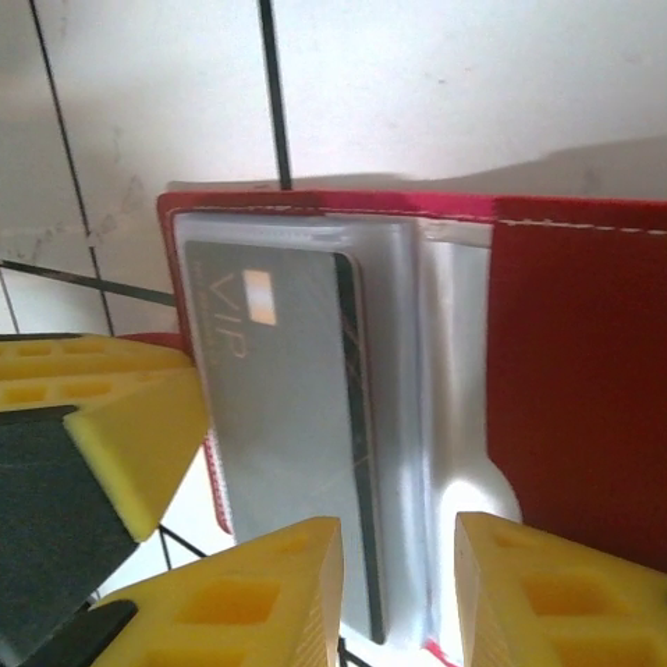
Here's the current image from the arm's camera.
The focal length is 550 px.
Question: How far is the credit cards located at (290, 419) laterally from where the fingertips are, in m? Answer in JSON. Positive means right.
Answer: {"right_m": -0.022}

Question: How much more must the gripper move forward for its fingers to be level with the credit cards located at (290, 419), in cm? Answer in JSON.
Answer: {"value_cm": 2.7}

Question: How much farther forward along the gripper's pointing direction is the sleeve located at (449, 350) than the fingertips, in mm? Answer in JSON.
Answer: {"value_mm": 17}

